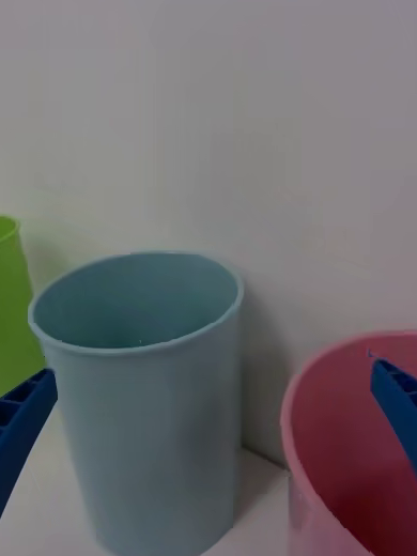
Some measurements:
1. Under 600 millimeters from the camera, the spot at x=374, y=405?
yes
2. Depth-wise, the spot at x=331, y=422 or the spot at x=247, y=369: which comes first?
the spot at x=331, y=422
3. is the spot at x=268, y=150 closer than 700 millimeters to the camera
yes
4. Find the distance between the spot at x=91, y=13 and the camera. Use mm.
372 millimeters
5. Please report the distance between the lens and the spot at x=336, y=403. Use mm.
260 millimeters
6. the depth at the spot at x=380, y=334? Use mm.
258 millimeters
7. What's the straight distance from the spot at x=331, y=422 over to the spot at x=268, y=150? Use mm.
198 millimeters
